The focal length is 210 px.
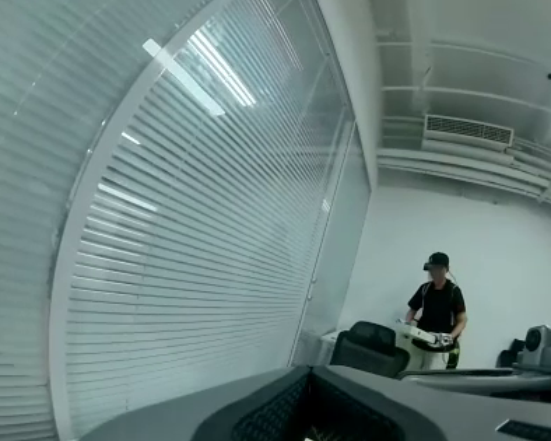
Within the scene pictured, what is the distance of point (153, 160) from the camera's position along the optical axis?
42.4 cm

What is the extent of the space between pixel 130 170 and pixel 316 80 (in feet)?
2.937

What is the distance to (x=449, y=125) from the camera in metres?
1.509

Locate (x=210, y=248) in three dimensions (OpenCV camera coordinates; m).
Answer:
(-0.180, 0.073, 0.575)

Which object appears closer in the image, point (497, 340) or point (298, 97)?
point (298, 97)

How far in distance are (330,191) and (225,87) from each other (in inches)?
32.85

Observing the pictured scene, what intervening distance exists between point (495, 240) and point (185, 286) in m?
2.750

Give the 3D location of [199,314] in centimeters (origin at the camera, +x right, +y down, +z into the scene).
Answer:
(-22.4, 25.7, 55.1)

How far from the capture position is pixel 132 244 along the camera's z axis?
1.318 feet

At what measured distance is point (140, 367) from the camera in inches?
15.63

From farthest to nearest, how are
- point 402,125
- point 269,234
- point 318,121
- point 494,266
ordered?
point 402,125 → point 494,266 → point 318,121 → point 269,234

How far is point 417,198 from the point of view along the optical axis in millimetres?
2055

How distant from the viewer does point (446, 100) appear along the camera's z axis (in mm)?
1735

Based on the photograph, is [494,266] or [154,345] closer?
[154,345]

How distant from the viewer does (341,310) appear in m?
1.868

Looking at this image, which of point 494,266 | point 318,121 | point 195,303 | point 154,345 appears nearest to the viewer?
point 154,345

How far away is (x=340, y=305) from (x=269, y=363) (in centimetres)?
114.6

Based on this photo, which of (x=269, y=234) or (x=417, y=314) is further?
(x=417, y=314)

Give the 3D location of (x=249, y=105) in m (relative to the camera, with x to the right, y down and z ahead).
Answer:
(-0.082, -0.346, 0.626)

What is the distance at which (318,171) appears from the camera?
1075 millimetres

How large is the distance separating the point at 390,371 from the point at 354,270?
1154mm

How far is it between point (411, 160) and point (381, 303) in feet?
4.982

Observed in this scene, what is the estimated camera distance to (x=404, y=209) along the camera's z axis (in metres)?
2.054
